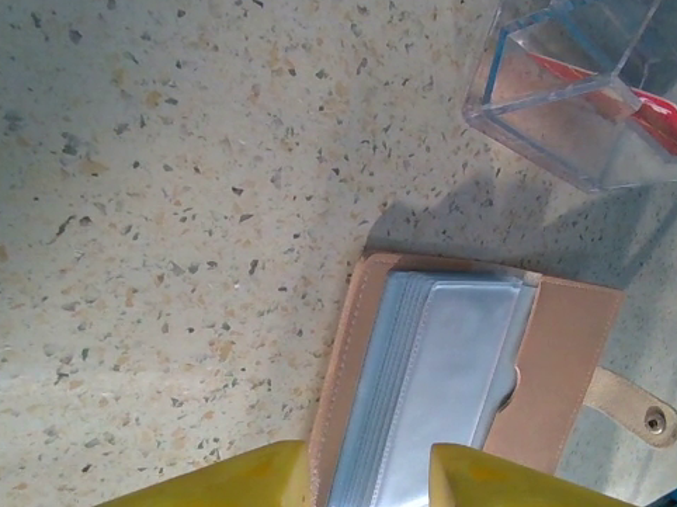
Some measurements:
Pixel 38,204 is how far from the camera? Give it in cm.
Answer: 11.3
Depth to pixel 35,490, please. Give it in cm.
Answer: 13.0
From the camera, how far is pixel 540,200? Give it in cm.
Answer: 22.7
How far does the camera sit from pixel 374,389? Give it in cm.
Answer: 18.0
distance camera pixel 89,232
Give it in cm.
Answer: 12.0
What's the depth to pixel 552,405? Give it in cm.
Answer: 25.5
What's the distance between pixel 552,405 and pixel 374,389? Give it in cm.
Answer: 12.1
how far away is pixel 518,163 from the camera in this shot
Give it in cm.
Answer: 21.0
